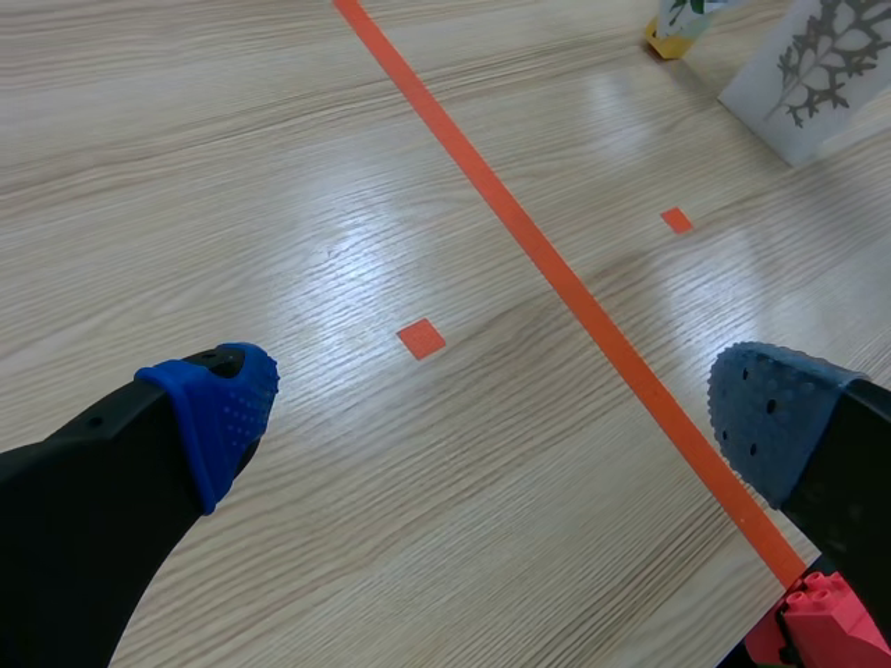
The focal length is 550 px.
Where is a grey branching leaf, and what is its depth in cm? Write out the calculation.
Position in the image: (858, 61)
Opposite edges: (793, 36), (852, 77)
Span in pixels = √((852 - 793)² + (77 - 36)²) = 72 px
True span ≈ 5.2 cm
Distance = focal length × true span / span in pixels = 550 × 5.2 / 72 = 39.7 cm
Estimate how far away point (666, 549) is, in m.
0.273
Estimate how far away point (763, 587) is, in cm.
27.4
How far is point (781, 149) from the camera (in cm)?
44.4
